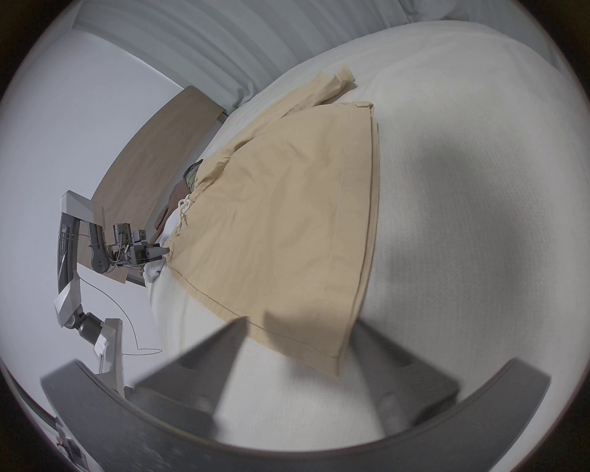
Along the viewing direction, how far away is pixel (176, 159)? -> Roughly 86.6 centimetres from the viewpoint.
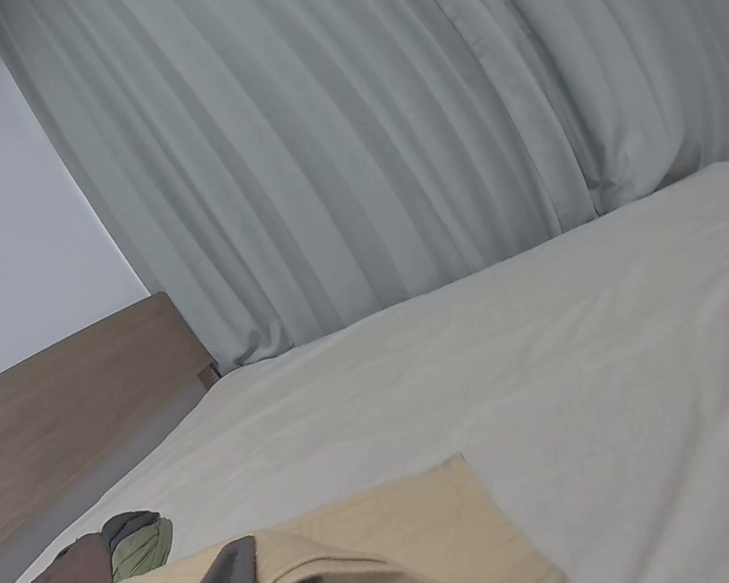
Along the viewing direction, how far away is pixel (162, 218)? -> Roughly 120.6 centimetres from the viewpoint.
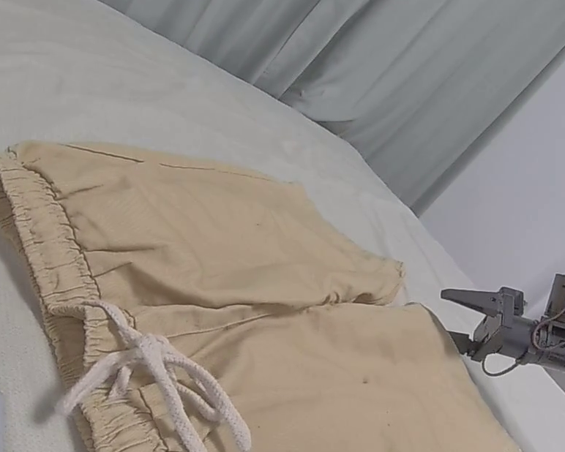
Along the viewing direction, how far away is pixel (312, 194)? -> Roughly 66.5 centimetres from the viewpoint.
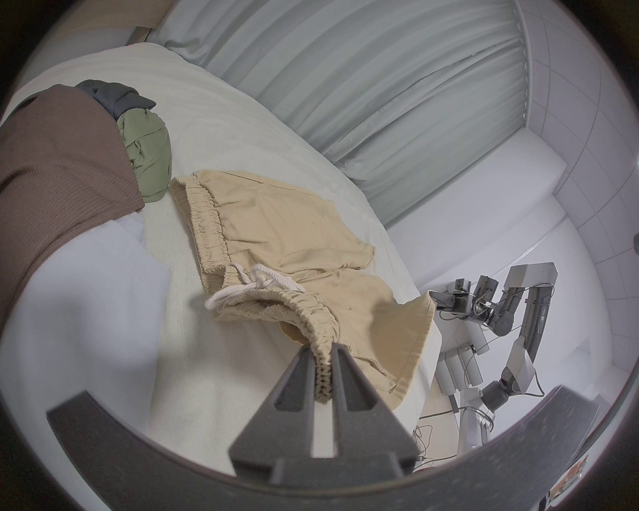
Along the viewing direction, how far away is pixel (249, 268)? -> Roughly 17.4 centimetres from the viewpoint.
